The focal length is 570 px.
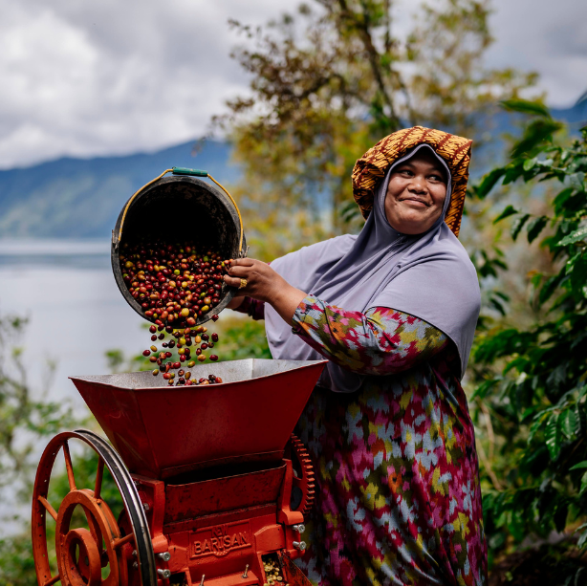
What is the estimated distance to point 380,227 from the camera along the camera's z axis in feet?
6.06

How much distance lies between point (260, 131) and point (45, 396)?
134 inches

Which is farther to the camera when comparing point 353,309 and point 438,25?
point 438,25

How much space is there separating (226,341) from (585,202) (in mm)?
2936

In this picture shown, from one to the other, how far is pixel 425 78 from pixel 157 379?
847 cm

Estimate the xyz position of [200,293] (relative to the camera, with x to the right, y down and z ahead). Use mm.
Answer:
(-277, 1, 1707)

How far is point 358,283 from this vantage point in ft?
6.06

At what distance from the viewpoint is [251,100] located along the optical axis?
3.81 metres

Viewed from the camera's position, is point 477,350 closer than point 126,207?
No

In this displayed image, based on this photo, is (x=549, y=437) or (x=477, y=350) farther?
(x=477, y=350)

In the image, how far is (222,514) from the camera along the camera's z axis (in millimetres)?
1502

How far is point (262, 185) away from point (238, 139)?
67.2 inches

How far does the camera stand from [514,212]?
2109mm

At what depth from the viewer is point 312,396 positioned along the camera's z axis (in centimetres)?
189

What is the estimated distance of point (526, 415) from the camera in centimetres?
224

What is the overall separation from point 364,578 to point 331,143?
4614 millimetres

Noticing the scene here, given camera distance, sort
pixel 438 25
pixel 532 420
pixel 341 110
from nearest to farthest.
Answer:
pixel 532 420, pixel 341 110, pixel 438 25

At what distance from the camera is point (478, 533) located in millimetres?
1761

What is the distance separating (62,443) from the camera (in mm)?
1613

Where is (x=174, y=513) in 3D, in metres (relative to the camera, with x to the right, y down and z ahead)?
(-0.30, 0.55, 1.44)

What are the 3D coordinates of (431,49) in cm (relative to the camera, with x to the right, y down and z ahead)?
(217, -384, 902)

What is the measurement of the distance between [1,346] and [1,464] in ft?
3.52

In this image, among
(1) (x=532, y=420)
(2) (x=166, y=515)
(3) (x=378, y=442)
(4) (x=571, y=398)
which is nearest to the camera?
(2) (x=166, y=515)
